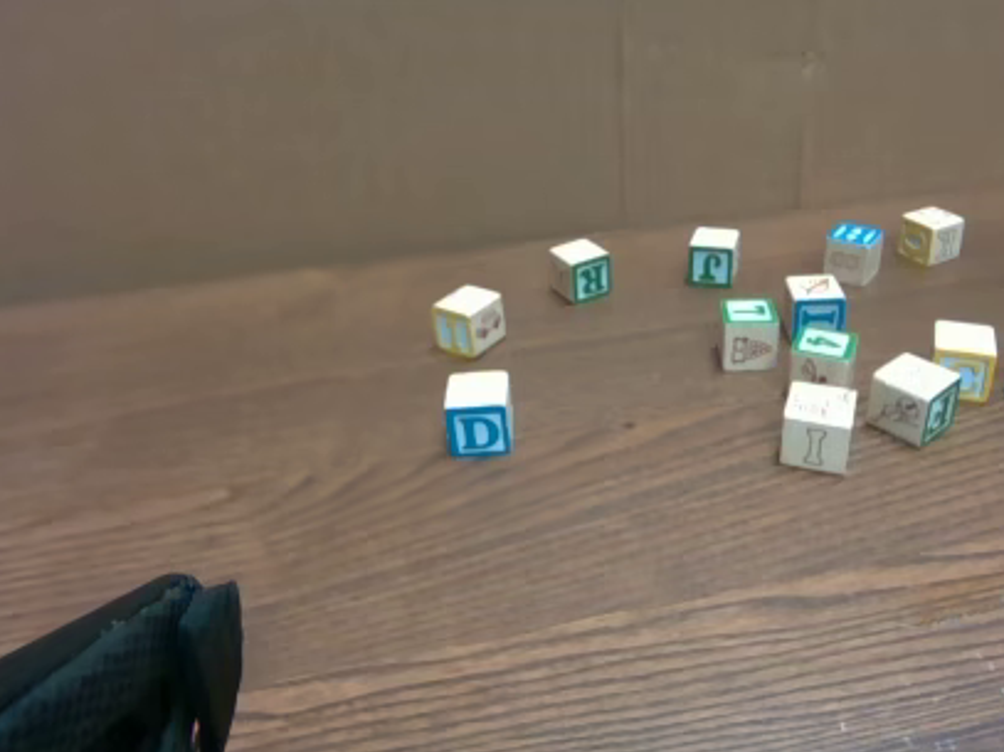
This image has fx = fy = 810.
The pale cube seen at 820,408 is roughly 1 inch across.
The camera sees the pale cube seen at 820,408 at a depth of 15 inches.
